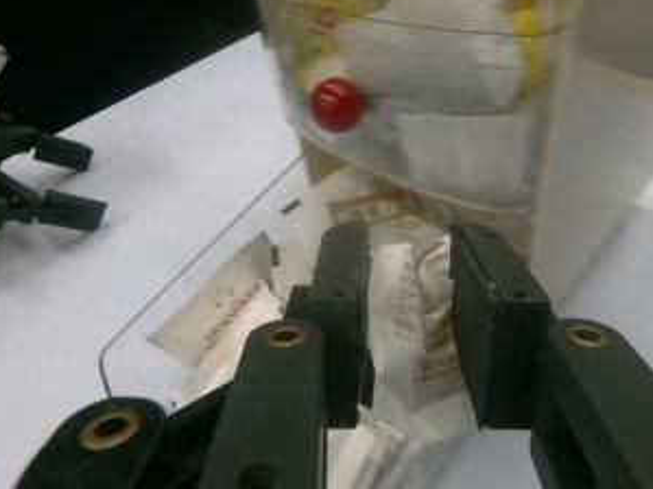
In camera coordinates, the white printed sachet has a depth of 0.09 m.
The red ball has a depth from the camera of 0.15 m.
